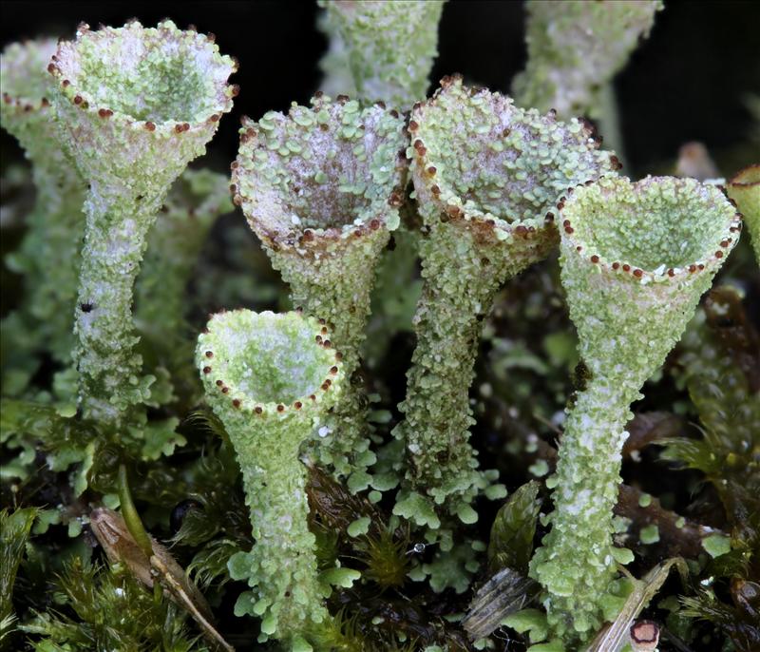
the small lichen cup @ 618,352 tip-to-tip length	0.6 inches
